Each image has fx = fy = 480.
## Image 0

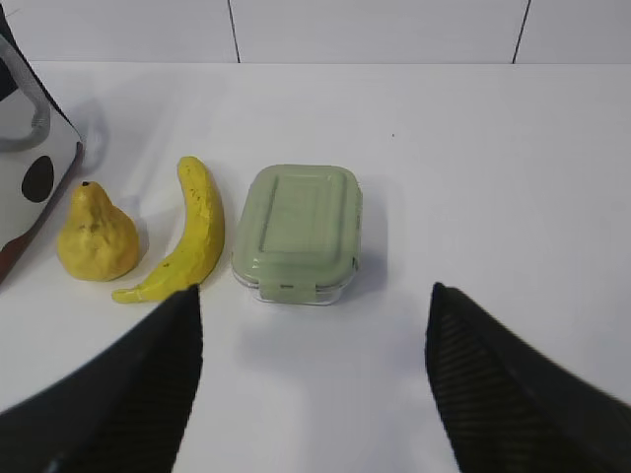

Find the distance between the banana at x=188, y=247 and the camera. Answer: 43.4 cm
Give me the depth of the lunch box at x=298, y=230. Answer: 41.0 cm
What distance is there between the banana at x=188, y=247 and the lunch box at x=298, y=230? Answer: 10.3 cm
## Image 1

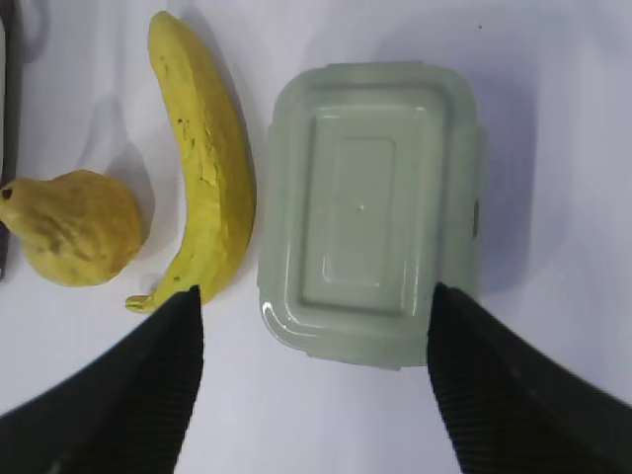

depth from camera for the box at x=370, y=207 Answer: 23.0 cm
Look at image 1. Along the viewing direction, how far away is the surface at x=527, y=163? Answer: 26.4 cm
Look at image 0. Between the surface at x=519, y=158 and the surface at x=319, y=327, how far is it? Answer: 30.6 cm
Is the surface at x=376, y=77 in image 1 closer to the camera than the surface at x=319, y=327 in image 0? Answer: Yes
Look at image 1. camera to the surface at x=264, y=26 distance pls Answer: 31.1 cm
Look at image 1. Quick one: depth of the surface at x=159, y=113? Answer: 33.3 cm
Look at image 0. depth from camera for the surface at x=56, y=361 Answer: 40.2 cm
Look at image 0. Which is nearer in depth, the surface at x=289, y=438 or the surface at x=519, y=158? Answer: The surface at x=289, y=438
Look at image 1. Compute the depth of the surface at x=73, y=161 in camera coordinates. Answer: 35.7 cm
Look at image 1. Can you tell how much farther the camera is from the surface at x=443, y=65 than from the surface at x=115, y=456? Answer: 20.6 cm
